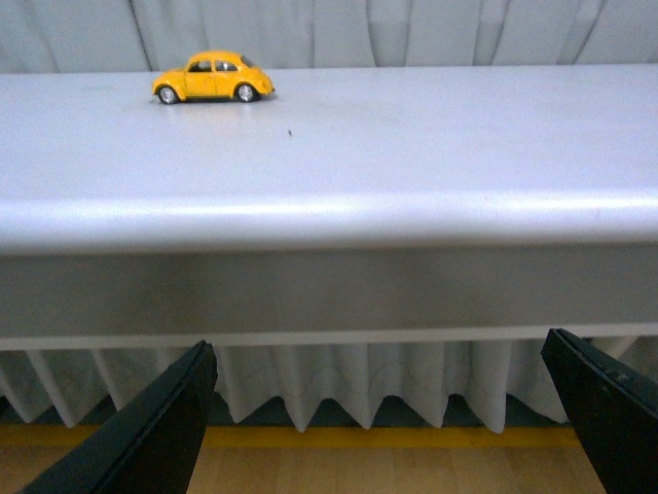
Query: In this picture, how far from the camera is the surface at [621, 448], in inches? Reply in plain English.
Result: The surface at [621, 448] appears at a camera distance of 3.0 in.
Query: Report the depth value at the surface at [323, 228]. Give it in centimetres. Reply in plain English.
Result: The surface at [323, 228] has a depth from the camera of 19.7 cm.
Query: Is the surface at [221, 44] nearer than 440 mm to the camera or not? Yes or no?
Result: no
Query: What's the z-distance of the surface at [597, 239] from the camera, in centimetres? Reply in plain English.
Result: The range from the camera to the surface at [597, 239] is 20.1 cm.
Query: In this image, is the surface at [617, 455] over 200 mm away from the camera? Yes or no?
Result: no
